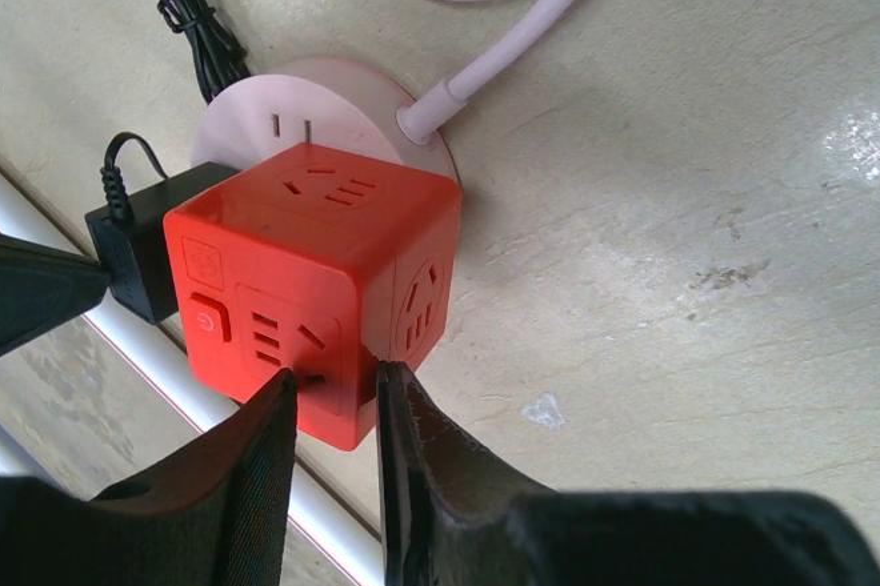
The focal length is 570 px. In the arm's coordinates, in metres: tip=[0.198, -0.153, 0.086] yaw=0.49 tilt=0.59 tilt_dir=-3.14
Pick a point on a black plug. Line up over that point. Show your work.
Black plug: at (126, 223)
Spot straight below the gripper: (346, 374)
Offset right in the image ≈ -0.081 m
Offset up in the image ≈ 0.020 m
Image right, in the arm's axes = (cos(yaw), sin(yaw)) = (cos(0.49), sin(0.49)) = (0.882, 0.471)
Image up, in the arm's axes = (-sin(yaw), cos(yaw)) = (-0.471, 0.882)
Move = offset right × image right + offset up × image up = -0.081 × (0.882, 0.471) + 0.020 × (-0.471, 0.882) = (-0.081, -0.021) m
Goal = tip + move = (0.198, -0.153) + (-0.081, -0.021) = (0.117, -0.174) m
Length of the move = √((-0.081)² + (-0.021)²) = 0.084 m
Already lined up (within 0.02 m)? 0.084 ≥ 0.02, so no
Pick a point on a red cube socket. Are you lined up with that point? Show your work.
Red cube socket: at (315, 243)
Spot straight below the gripper: (346, 374)
Offset right in the image ≈ -0.009 m
Offset up in the image ≈ 0.036 m
Image right, in the arm's axes = (cos(yaw), sin(yaw)) = (cos(0.49), sin(0.49)) = (0.882, 0.471)
Image up, in the arm's axes = (-sin(yaw), cos(yaw)) = (-0.471, 0.882)
Move = offset right × image right + offset up × image up = -0.009 × (0.882, 0.471) + 0.036 × (-0.471, 0.882) = (-0.025, 0.028) m
Goal = tip + move = (0.198, -0.153) + (-0.025, 0.028) = (0.173, -0.125) m
Length of the move = √((-0.025)² + 0.028²) = 0.038 m
Lined up (within 0.02 m)? 0.038 ≥ 0.02, so no
